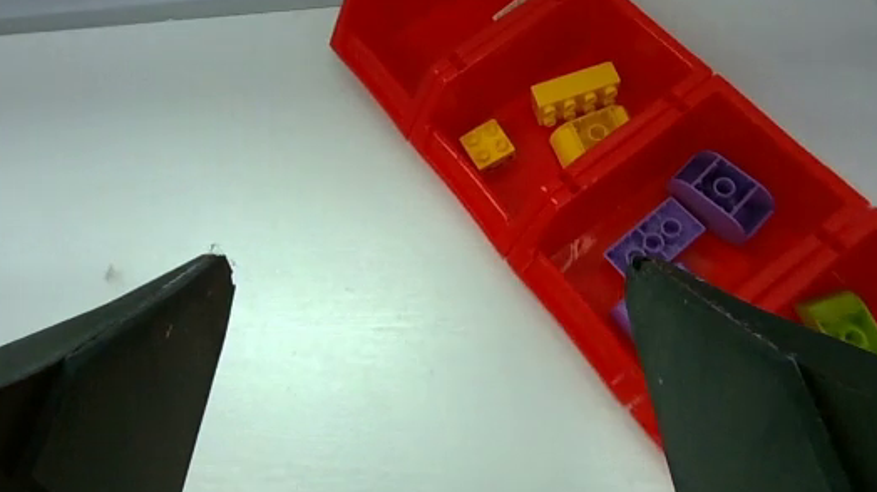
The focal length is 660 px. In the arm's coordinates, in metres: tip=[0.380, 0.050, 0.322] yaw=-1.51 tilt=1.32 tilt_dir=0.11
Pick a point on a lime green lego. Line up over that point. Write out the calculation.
Lime green lego: at (846, 322)
Spot straight below the gripper: (514, 422)
Error right in the image ≈ 0.205 m
Error up in the image ≈ 0.052 m
Image right, in the arm's axes = (cos(yaw), sin(yaw)) = (cos(-1.51), sin(-1.51)) = (0.061, -0.998)
Image up, in the arm's axes = (-sin(yaw), cos(yaw)) = (0.998, 0.061)
Move = error right * image right + error up * image up = 0.205 * (0.061, -0.998) + 0.052 * (0.998, 0.061) = (0.064, -0.201) m
New position = tip + move = (0.380, 0.050) + (0.064, -0.201) = (0.444, -0.151) m
Length of the move = sqrt(0.064^2 + (-0.201)^2) = 0.211 m
Lined up before the move (within 0.02 m)? 0.211 >= 0.02, so no
